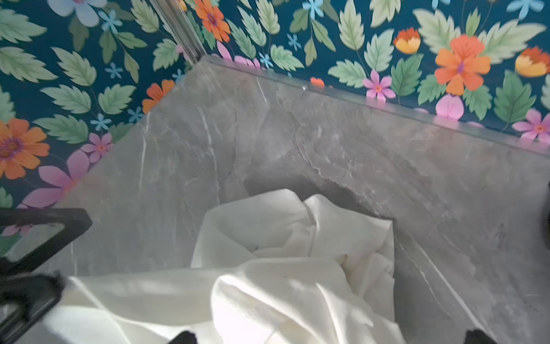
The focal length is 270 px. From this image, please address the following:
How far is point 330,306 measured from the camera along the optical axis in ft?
0.616

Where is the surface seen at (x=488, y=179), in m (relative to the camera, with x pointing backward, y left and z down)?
(-0.314, -0.284, 0.008)

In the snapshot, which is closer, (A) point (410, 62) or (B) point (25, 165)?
(A) point (410, 62)

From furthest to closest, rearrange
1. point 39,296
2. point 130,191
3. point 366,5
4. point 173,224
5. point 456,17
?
point 130,191, point 173,224, point 366,5, point 456,17, point 39,296

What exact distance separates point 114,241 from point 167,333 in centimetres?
33.7

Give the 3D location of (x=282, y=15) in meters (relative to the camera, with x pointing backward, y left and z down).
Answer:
(-0.487, -0.018, -0.249)

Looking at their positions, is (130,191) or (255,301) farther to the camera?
(130,191)

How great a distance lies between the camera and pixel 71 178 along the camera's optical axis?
0.648m

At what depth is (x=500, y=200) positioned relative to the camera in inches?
11.62

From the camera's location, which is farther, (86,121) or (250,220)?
(86,121)

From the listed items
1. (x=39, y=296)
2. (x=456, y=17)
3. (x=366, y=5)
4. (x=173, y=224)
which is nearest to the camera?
(x=39, y=296)

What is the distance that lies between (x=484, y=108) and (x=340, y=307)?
1.182 feet

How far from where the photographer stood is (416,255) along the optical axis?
299 mm

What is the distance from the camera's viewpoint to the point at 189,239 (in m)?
0.426

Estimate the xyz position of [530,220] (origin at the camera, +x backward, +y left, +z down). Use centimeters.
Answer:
(-27.1, -30.6, 5.4)

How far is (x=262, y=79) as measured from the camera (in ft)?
1.898

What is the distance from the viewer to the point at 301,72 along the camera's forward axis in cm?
55.8

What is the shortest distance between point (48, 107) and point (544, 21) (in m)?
0.767

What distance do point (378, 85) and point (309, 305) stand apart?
38.6cm

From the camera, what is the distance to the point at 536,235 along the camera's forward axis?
0.854 ft

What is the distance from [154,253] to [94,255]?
3.99 inches

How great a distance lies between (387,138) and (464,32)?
0.160 m

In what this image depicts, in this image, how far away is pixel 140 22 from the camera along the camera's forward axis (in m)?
0.654
